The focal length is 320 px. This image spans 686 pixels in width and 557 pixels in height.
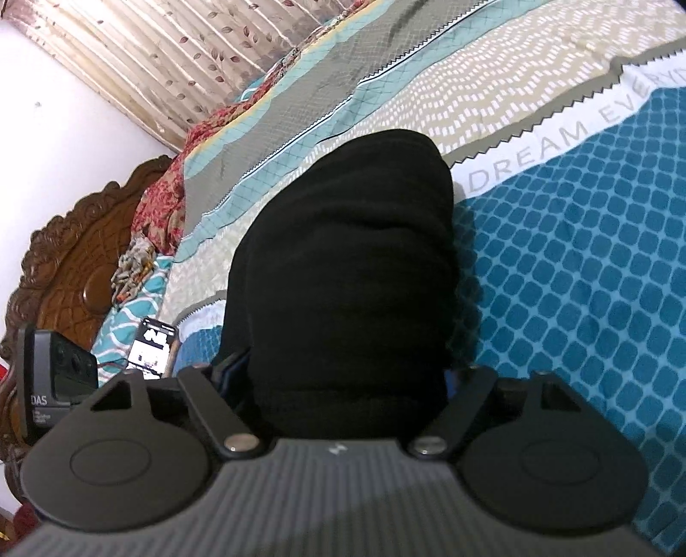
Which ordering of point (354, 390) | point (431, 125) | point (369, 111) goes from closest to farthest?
1. point (354, 390)
2. point (431, 125)
3. point (369, 111)

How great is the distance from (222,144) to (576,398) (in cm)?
103.1

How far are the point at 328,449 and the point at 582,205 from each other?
0.157m

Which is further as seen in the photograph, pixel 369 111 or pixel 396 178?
pixel 369 111

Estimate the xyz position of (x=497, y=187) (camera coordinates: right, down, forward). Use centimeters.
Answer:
(10.0, -5.8, 17.7)

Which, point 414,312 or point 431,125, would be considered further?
point 431,125

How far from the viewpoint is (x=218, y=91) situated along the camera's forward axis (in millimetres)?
1218

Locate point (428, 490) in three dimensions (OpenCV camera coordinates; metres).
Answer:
(0.015, 0.035, 0.044)

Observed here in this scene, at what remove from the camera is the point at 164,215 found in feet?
2.983

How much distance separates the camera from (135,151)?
1257mm

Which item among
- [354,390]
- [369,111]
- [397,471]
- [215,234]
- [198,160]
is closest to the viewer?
[397,471]

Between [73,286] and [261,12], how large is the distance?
4.125 feet

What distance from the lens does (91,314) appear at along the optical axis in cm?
81.1

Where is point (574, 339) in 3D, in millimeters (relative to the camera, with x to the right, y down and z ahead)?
(95, 24, 102)

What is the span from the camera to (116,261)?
0.938 metres

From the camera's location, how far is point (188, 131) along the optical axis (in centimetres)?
136.5

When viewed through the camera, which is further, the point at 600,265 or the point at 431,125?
the point at 431,125

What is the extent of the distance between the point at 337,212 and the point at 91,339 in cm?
105.0

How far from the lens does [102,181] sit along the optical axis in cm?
110.8

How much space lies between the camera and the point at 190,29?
3.132ft

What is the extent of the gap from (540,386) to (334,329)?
0.067m

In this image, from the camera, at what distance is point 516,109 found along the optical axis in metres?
0.205

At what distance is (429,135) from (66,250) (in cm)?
114.7
